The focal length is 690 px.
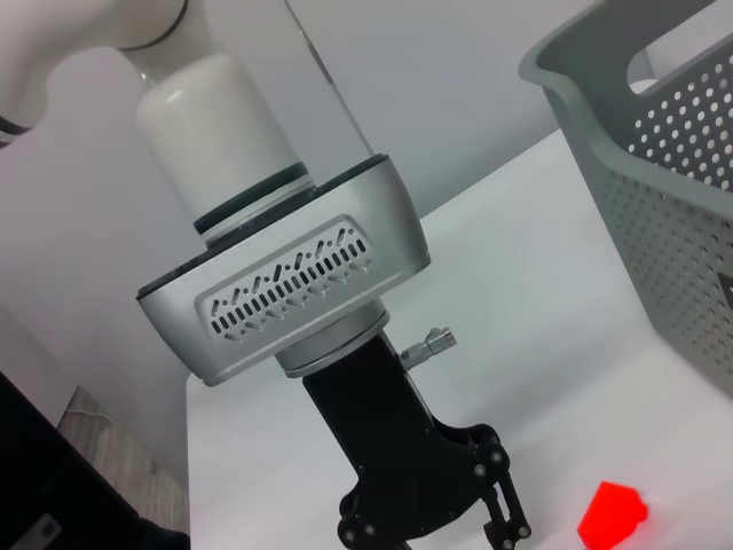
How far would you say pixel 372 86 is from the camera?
71.7 centimetres

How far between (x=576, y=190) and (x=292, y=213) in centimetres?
42.0

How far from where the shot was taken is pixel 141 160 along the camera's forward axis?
26.57 inches

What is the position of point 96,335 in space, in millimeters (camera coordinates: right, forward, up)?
(-285, 720, -59)

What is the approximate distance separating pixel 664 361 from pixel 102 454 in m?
2.208

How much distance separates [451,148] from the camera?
76.6 cm

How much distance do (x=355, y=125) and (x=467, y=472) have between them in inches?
18.64

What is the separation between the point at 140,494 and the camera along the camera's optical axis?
6.474ft

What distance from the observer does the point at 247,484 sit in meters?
0.537

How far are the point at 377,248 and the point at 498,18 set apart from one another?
53.2 cm

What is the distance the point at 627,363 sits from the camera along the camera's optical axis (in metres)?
0.435

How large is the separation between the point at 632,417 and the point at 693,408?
0.107 feet

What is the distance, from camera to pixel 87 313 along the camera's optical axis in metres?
0.709

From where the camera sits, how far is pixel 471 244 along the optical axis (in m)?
0.651

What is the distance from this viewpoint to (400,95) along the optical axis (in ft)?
2.389

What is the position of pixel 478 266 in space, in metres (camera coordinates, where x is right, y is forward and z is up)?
(0.092, 0.612, 0.010)

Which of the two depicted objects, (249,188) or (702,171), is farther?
(702,171)

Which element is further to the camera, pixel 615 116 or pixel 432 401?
pixel 432 401

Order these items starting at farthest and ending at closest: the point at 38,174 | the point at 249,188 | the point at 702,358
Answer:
1. the point at 38,174
2. the point at 702,358
3. the point at 249,188

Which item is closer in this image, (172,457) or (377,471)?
(377,471)

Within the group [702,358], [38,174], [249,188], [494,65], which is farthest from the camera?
[494,65]

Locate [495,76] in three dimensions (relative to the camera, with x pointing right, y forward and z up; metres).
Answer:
(0.131, 0.749, 0.216)

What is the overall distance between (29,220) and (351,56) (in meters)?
0.349
